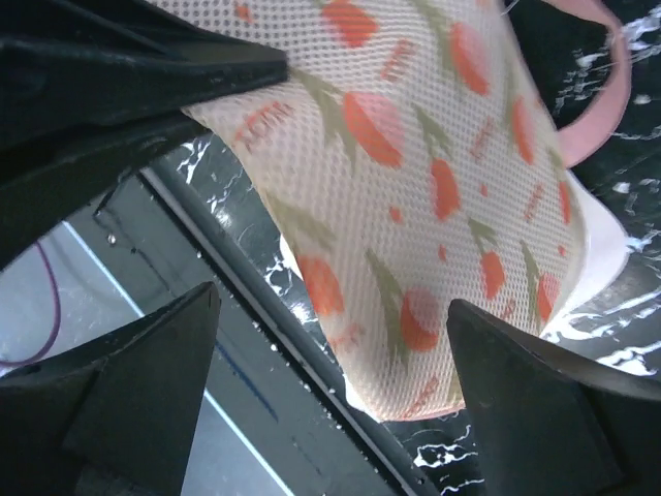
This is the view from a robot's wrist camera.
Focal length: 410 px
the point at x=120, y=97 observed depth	0.094 meters
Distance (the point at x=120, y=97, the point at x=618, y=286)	0.289 meters
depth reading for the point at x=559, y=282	0.210 meters
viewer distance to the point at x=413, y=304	0.145 meters
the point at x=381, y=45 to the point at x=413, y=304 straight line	0.093 meters
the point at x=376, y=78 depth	0.137 meters
